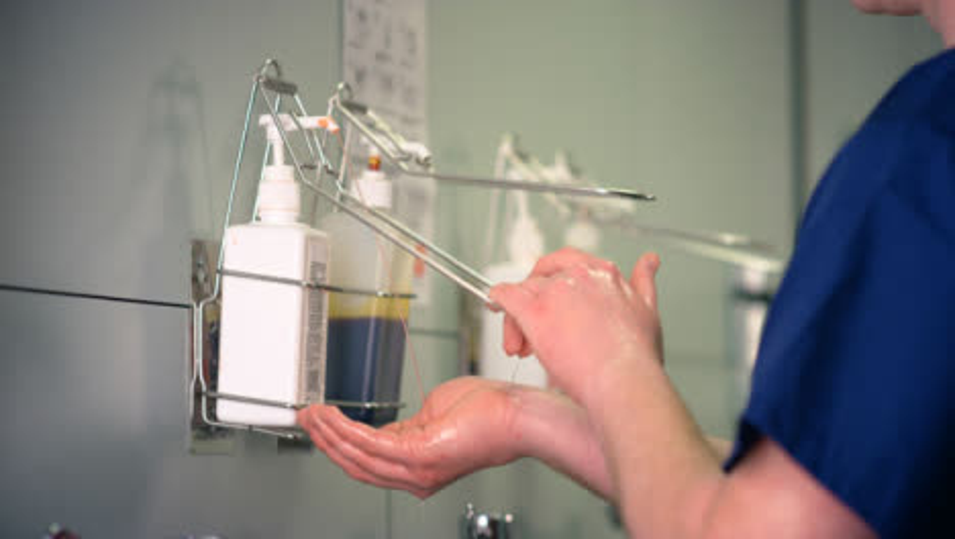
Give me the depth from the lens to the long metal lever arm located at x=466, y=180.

126.5 centimetres

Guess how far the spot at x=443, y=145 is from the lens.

161.0 centimetres

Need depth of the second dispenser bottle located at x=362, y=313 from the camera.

129.3 centimetres

